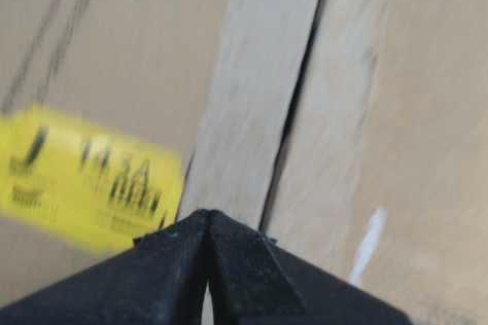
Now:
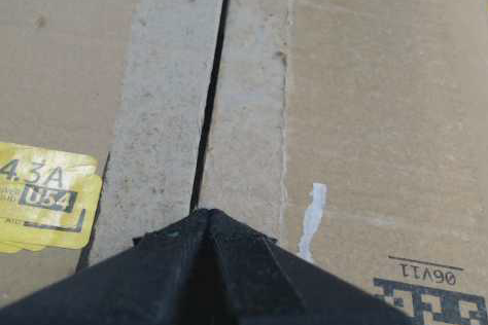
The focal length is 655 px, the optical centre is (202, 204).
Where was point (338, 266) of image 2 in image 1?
hidden
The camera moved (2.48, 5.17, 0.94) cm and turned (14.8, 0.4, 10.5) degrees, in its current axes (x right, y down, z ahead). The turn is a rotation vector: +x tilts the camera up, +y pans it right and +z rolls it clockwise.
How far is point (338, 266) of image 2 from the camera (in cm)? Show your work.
Same point in image 1: hidden, so can't triangulate
Estimated depth ≈ 17.8 cm
